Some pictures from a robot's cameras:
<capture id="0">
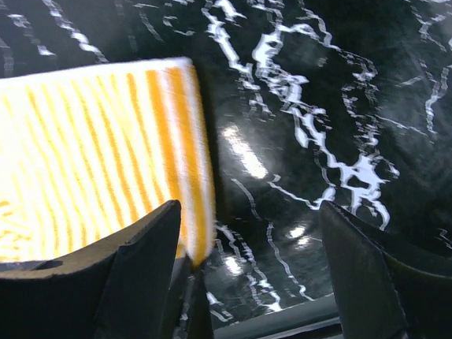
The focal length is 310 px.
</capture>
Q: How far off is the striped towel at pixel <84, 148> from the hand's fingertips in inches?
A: 7.4 inches
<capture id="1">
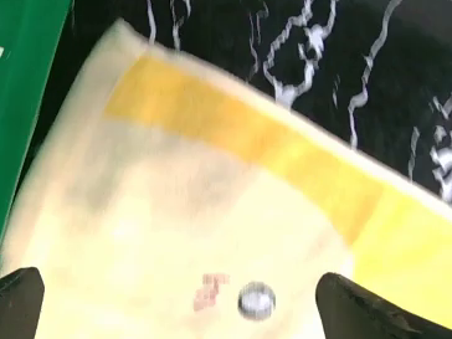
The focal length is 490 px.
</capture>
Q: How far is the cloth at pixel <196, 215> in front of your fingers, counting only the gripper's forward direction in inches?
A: 2.8 inches
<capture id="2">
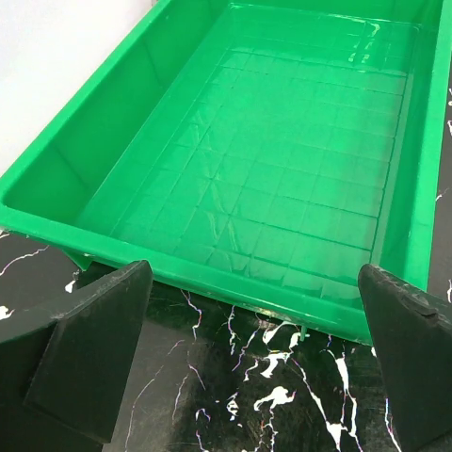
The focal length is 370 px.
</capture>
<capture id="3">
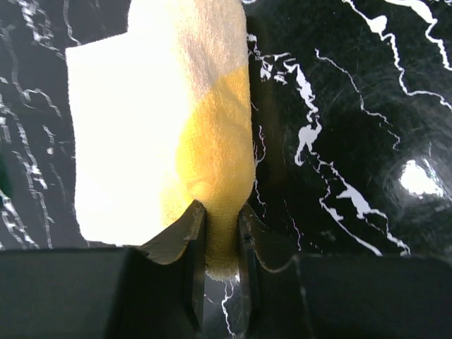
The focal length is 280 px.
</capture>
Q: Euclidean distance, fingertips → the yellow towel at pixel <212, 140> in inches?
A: 1.9 inches
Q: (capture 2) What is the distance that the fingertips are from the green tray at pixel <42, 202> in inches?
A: 6.8 inches
